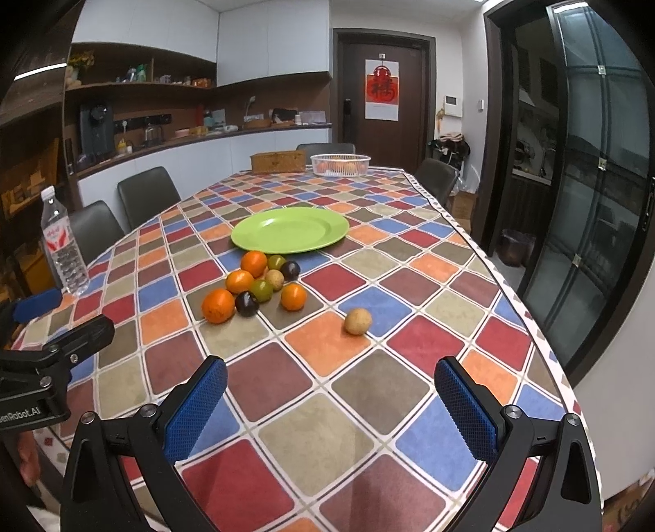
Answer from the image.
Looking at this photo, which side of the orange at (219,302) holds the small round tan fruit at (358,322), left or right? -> right
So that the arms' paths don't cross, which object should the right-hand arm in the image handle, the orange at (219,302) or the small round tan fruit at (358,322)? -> the small round tan fruit
